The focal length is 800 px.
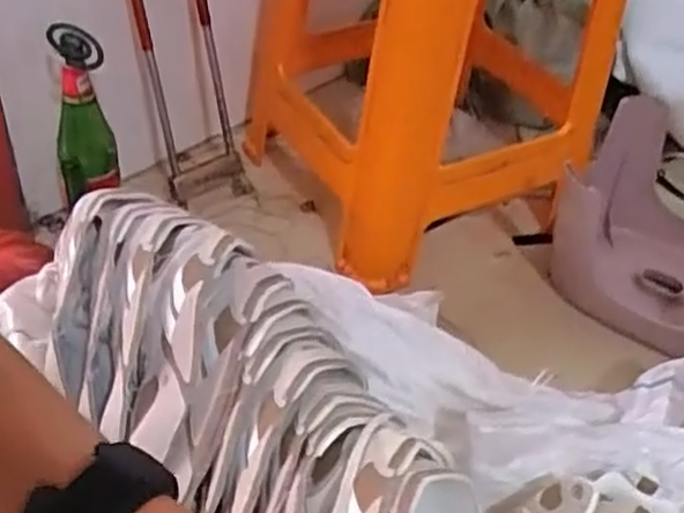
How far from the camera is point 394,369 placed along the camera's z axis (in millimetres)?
767

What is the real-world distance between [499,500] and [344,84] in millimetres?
722

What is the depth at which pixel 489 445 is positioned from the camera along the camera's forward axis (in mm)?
712

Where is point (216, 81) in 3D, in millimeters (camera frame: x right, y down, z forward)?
(-161, -219, 1029)

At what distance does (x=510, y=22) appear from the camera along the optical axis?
1330mm

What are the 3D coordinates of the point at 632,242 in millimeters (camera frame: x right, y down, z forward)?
(378, -16, 1104)

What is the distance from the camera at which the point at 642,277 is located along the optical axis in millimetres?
1077

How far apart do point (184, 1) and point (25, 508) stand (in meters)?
0.792

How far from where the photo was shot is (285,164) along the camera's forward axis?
3.593ft

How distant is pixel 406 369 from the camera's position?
772mm

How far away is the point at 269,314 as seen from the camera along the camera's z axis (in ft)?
2.136

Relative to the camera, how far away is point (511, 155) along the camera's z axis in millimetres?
1010

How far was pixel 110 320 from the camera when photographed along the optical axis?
682 mm

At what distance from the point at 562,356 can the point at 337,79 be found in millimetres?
528

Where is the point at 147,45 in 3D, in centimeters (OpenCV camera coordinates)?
(-23.2, -24.7, 95.3)

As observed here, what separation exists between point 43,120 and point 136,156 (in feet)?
0.743
